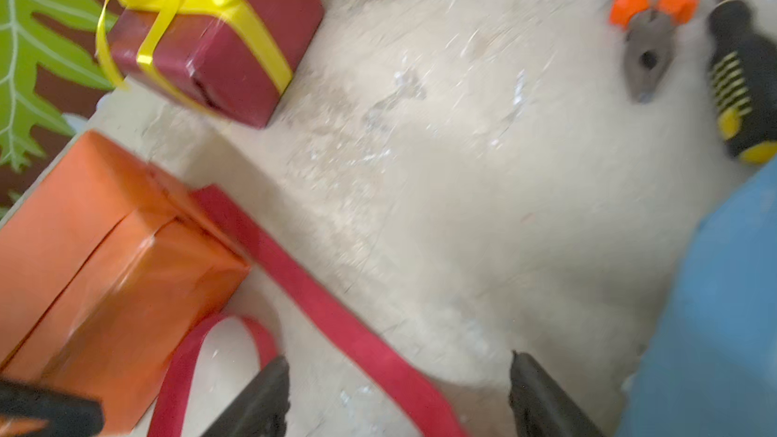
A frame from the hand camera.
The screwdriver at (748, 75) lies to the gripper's right.
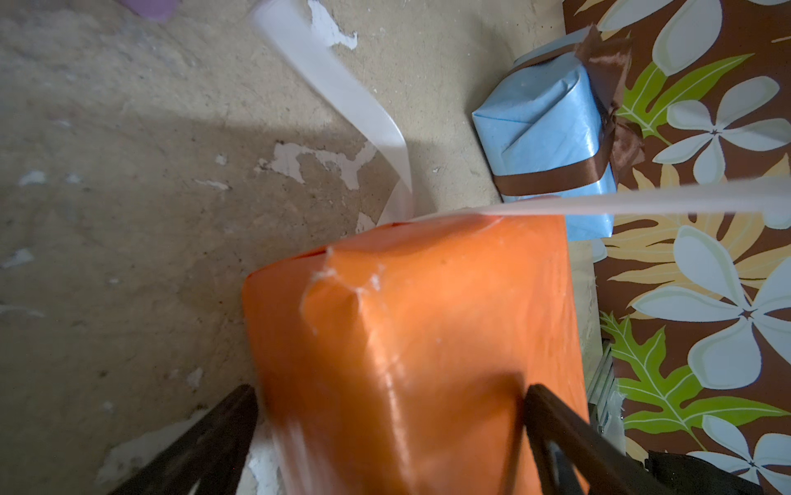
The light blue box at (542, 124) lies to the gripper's right.
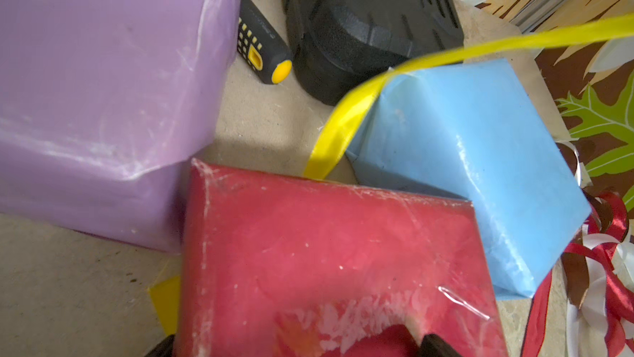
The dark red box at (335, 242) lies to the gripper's right.
